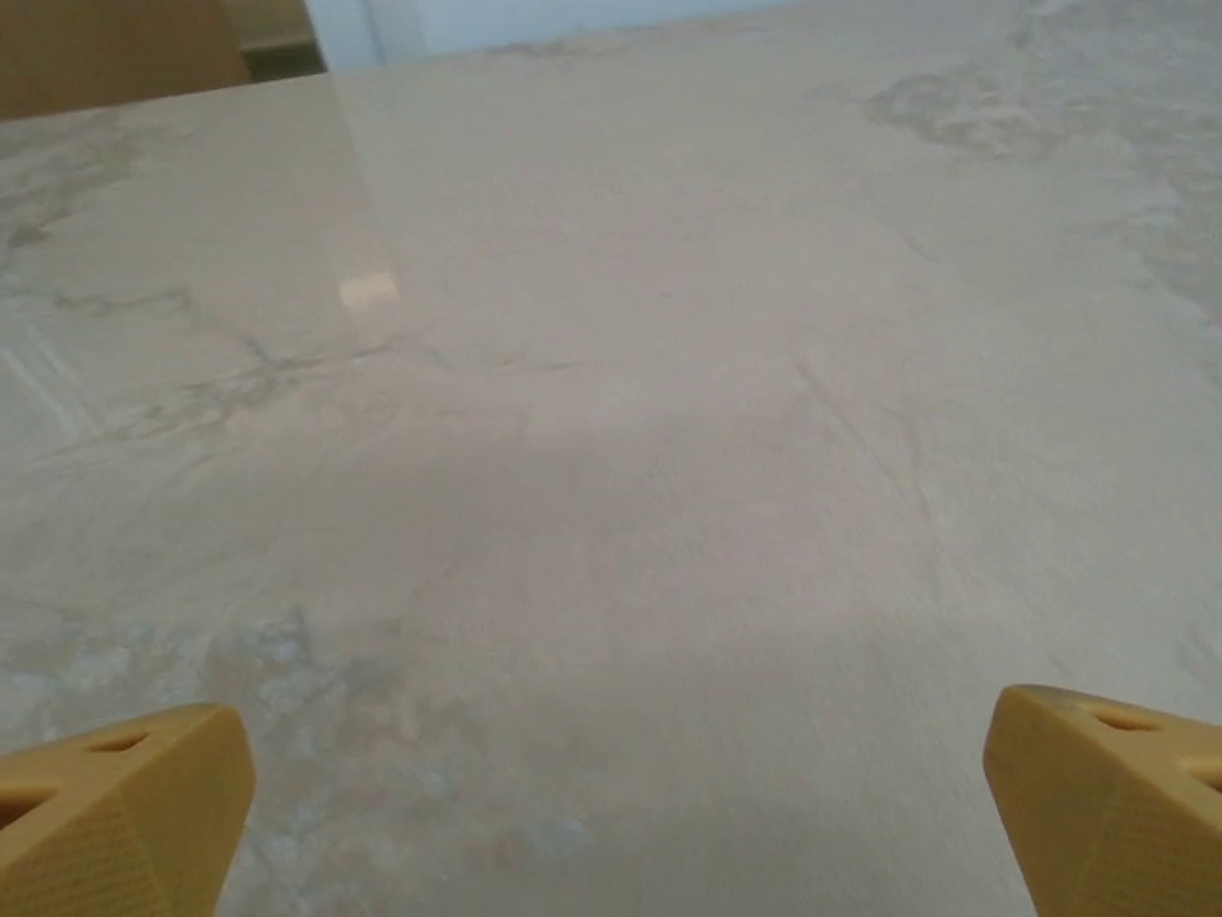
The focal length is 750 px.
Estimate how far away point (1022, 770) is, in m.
0.086
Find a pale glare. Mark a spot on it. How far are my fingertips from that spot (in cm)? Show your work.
Where the fingertips would meet: at (609, 725), depth ~ 9.4 cm
Pale glare: at (365, 291), depth ~ 26.1 cm
Forward = object depth - fingertip depth = 26.1 - 9.4 = 16.7 cm
Right of the fingertips ~ -8.4 cm
Down from the fingertips ~ -9.1 cm
Distance = sqrt(forward**2 + right**2 + down**2) = sqrt(16.7**2 + (-8.4)**2 + (-9.1)**2) = 20.8 cm
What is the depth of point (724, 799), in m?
0.142
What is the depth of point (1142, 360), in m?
0.210
